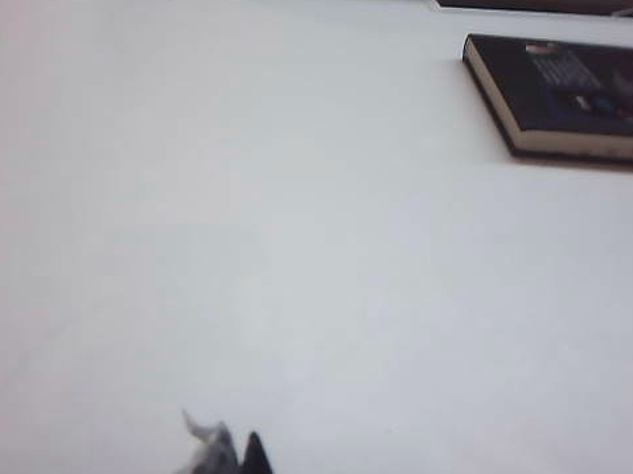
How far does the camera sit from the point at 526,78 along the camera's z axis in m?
0.48

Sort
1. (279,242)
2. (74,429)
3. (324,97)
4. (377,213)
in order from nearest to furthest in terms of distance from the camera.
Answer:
1. (74,429)
2. (279,242)
3. (377,213)
4. (324,97)

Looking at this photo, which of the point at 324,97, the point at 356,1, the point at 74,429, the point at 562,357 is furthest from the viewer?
the point at 356,1

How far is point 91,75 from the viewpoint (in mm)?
461

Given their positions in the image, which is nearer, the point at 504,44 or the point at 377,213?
the point at 377,213

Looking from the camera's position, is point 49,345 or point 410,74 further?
point 410,74

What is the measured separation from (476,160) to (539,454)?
22.3 centimetres

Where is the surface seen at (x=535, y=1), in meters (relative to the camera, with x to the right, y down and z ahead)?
(0.262, -0.282, 0.721)

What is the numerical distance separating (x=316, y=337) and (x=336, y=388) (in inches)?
1.13

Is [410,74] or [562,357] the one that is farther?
[410,74]

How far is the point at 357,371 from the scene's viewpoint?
10.43 inches

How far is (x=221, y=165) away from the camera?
381 millimetres

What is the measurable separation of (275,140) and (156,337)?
187 mm

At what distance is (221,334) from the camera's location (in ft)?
0.89

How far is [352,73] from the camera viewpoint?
512 mm

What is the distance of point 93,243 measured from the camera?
0.31 m

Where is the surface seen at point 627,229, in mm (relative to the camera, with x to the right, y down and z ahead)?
(187, -5, 371)

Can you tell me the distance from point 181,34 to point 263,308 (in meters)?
0.35

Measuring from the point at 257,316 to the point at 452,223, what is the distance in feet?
0.45

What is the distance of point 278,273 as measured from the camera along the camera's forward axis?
308 millimetres

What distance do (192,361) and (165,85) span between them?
0.27m

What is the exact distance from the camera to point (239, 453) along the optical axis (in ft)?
0.76

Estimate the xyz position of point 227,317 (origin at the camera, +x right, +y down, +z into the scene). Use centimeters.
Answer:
(-4.2, 3.8, 28.1)
